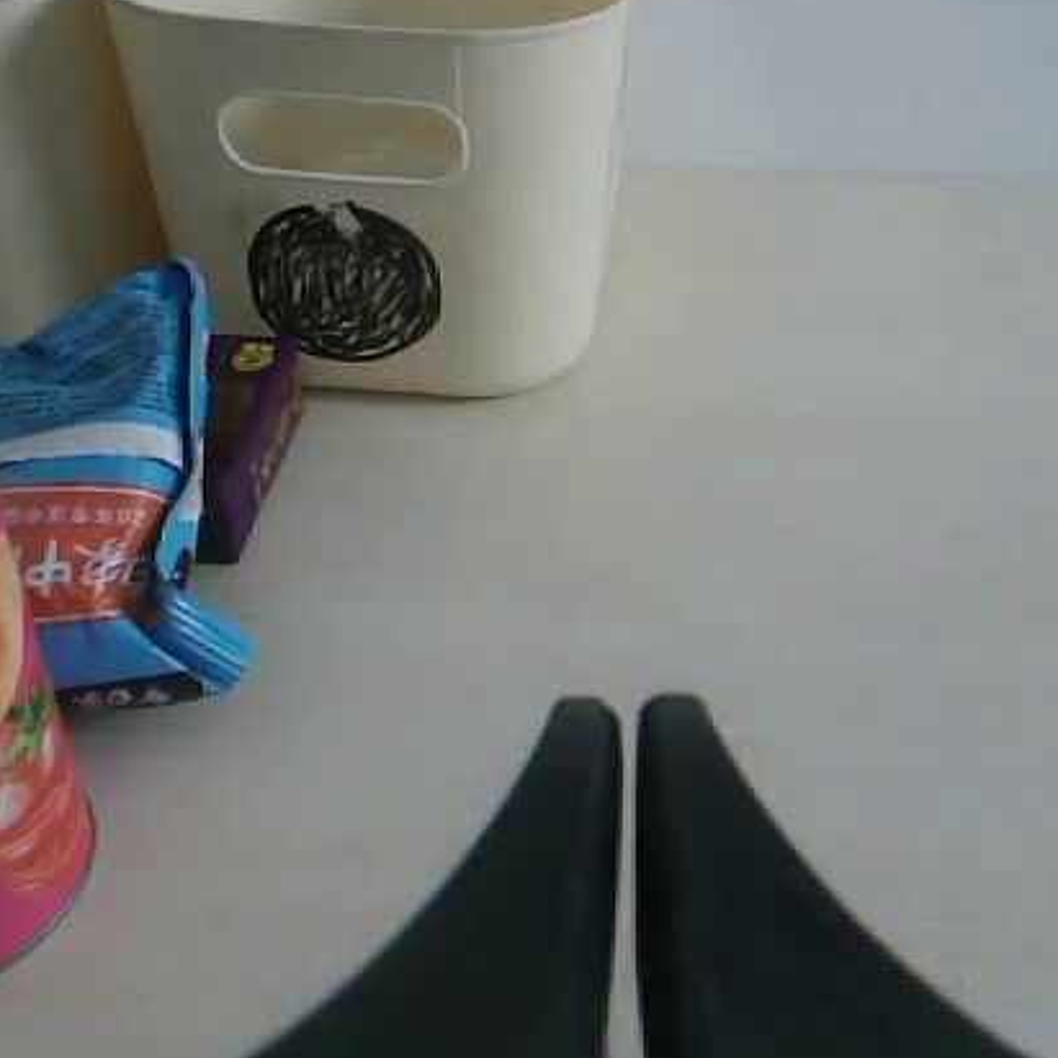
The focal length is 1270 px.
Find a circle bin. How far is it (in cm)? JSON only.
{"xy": [374, 68], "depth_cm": 38.9}
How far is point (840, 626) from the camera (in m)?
0.382
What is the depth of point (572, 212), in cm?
44.4
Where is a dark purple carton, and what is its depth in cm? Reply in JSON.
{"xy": [253, 369], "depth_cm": 43.1}
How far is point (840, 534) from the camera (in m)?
0.419
